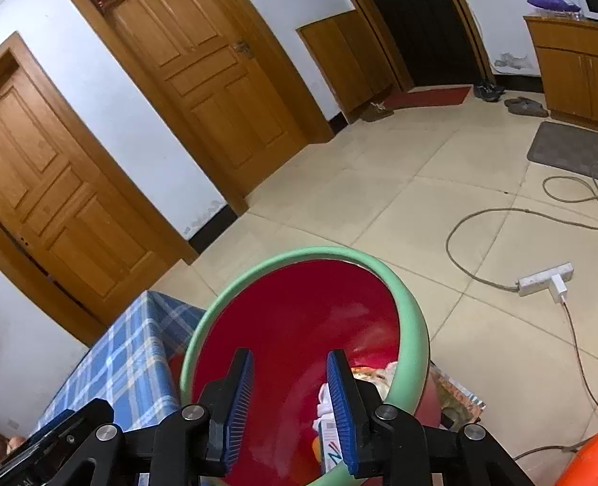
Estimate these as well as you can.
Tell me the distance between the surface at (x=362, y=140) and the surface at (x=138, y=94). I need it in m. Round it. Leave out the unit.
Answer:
1.42
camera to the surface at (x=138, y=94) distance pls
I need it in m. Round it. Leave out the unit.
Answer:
1.34
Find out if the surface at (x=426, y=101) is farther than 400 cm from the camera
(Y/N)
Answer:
N
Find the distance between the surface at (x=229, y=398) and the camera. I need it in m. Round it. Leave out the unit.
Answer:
0.08
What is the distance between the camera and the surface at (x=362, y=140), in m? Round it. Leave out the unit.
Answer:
1.85
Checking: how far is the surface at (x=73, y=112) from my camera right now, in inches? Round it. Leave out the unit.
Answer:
45
